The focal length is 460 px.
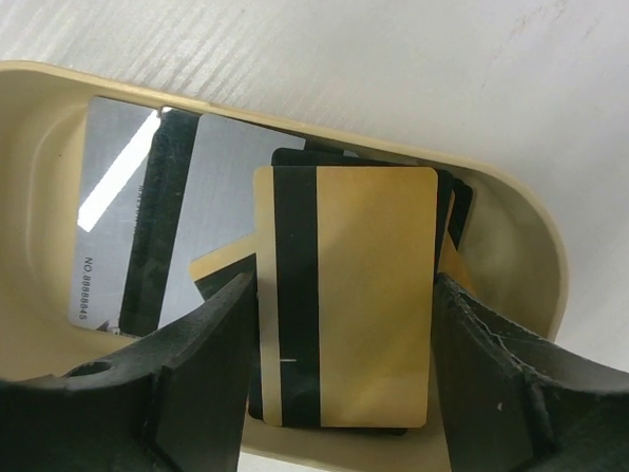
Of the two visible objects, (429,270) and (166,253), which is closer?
(429,270)

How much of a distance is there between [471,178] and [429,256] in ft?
0.11

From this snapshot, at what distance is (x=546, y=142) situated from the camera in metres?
0.15

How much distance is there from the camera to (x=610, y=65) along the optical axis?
14.8 centimetres

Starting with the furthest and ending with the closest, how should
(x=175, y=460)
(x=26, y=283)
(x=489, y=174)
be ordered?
(x=26, y=283), (x=489, y=174), (x=175, y=460)

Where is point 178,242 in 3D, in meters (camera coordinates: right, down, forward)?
(-0.047, 0.002, 0.162)

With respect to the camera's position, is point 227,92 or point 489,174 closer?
point 489,174

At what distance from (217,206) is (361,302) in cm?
5.8

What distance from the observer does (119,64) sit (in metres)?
0.17

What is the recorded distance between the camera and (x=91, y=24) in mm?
163

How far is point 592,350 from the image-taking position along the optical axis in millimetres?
169

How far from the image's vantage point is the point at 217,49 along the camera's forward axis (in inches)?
6.31

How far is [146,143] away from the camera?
15.9 cm

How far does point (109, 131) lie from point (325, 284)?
0.299 feet

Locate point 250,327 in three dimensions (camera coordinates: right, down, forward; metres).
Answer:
(-0.018, 0.026, 0.130)

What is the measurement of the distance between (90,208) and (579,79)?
0.18 meters

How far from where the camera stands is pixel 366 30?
15.4 cm

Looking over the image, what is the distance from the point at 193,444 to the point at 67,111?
0.13m

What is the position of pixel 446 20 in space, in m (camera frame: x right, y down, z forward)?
(0.045, -0.073, 0.151)

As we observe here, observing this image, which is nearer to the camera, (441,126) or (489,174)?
(489,174)

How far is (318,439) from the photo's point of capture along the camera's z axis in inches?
5.87

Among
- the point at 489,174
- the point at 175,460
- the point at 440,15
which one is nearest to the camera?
the point at 175,460

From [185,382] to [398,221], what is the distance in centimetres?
7.6
